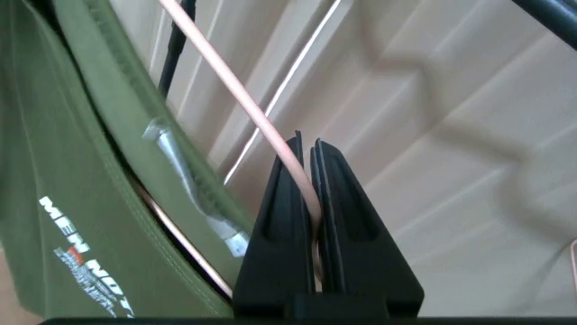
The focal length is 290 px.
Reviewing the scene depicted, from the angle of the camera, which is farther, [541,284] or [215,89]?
[215,89]

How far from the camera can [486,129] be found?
44.5cm

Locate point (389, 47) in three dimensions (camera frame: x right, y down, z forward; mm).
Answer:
(164, -186, 467)

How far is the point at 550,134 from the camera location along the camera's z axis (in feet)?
1.327

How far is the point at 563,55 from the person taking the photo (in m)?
0.363

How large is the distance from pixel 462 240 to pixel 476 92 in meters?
0.281

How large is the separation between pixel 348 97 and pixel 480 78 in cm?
20.7

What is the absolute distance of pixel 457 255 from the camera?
56.0cm

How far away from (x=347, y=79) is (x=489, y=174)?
283mm

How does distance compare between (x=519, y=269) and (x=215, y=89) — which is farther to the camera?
(x=215, y=89)

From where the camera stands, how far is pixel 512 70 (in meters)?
0.395

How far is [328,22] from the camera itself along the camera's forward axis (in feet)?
1.620

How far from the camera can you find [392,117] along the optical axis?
51.2cm

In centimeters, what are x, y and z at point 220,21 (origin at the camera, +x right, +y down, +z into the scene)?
(-13.5, -28.5, 58.4)

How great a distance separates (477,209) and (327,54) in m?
0.380

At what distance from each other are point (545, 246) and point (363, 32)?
44.7cm

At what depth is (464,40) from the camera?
407 millimetres

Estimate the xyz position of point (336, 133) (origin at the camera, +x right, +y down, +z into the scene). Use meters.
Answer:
(0.099, -0.060, 0.588)

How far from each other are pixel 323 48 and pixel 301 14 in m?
0.070

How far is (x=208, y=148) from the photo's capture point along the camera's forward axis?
81.7 centimetres

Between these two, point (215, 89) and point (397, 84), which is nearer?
point (397, 84)
